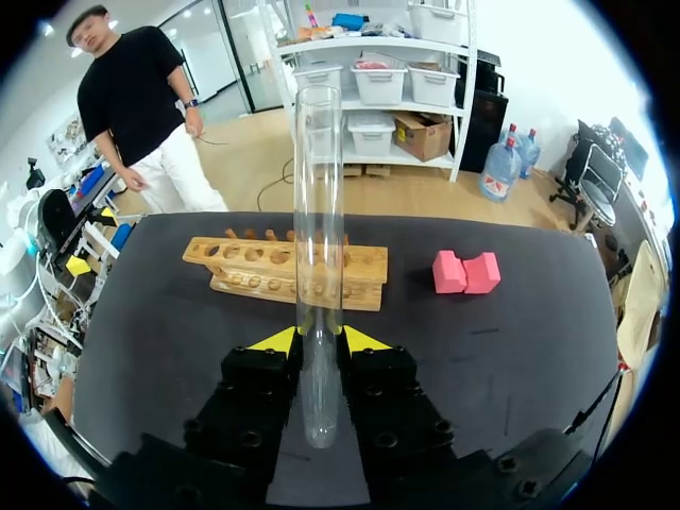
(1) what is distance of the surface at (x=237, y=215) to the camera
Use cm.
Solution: 39.2
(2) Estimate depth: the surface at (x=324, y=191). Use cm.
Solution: 9.4
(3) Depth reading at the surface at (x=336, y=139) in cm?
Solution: 9.3
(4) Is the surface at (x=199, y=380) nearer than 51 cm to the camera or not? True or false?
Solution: true
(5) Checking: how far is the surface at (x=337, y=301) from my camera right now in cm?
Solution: 9.8
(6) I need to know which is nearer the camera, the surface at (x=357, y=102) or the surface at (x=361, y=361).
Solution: surface at (x=361, y=361)
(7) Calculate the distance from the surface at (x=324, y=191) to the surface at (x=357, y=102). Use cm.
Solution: 134.0
